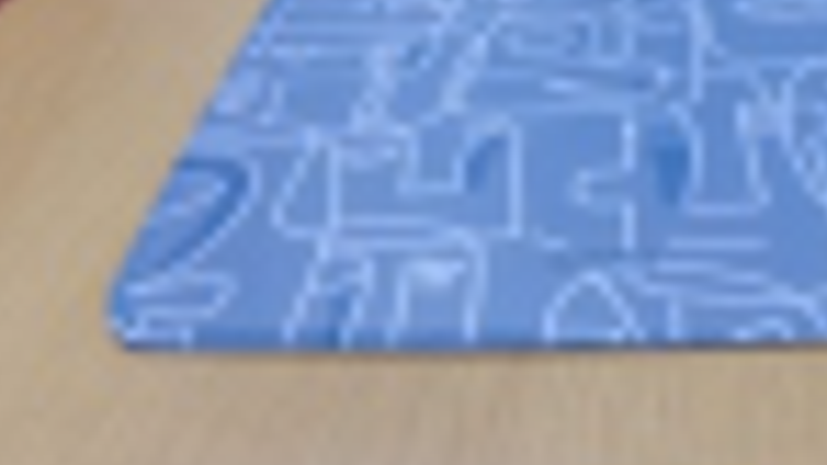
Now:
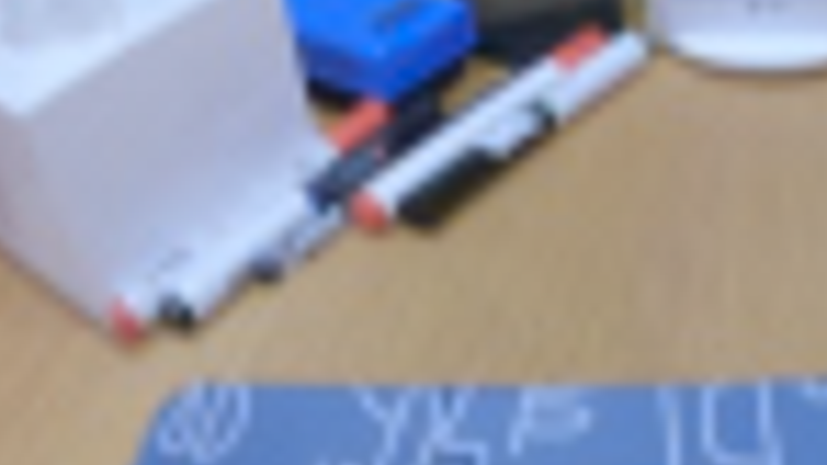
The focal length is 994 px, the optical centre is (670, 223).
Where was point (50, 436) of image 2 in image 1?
[198, 2]
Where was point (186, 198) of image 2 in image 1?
out of view
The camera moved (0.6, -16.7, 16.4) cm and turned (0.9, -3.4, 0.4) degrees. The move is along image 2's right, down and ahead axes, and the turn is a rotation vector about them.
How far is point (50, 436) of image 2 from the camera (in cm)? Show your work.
In image 1: (198, 2)
Lens distortion: too large to triangulate
Depth ~ 27.7 cm
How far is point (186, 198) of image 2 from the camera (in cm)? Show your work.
In image 1: out of view, so can't triangulate
Depth ~ 32.9 cm
